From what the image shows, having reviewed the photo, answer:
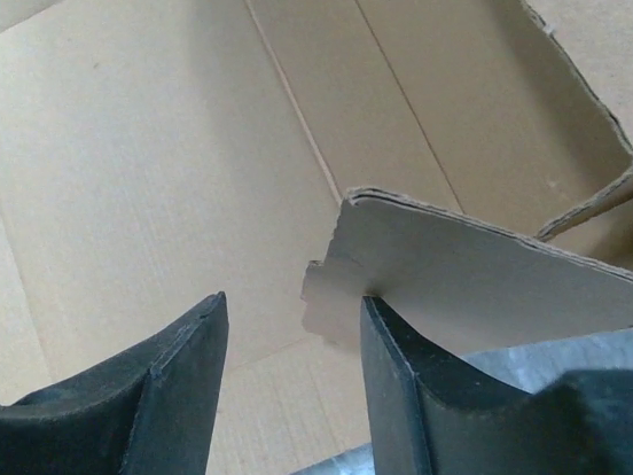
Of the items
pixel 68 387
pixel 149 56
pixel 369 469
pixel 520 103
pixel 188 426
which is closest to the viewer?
pixel 68 387

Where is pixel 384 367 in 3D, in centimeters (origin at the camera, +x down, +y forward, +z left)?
(2.6, 10.0, -1.4)

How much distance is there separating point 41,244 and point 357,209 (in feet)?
0.820

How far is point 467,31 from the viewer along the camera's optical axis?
280mm

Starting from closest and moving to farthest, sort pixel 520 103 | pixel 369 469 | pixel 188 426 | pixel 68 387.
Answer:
1. pixel 68 387
2. pixel 188 426
3. pixel 369 469
4. pixel 520 103

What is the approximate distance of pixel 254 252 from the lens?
26.7 centimetres

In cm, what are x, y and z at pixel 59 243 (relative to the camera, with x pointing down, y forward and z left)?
(0.4, 28.2, 14.8)

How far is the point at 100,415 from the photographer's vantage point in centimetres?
6.3

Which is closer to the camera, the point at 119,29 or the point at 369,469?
the point at 369,469

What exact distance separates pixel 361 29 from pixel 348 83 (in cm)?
3.4

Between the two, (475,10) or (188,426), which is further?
(475,10)

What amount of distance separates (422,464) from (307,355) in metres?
0.190

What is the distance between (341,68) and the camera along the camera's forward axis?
0.927ft

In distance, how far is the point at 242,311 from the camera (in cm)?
26.3

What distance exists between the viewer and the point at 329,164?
27.2cm

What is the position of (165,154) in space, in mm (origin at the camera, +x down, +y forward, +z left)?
(-47, 283, 86)

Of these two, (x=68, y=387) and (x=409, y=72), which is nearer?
(x=68, y=387)

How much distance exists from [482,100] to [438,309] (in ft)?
0.578

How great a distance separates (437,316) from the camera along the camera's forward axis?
0.457 feet

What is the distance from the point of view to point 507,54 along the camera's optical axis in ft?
0.901

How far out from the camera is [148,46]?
297mm

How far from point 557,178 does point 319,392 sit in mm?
166

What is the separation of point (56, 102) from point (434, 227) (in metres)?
0.283
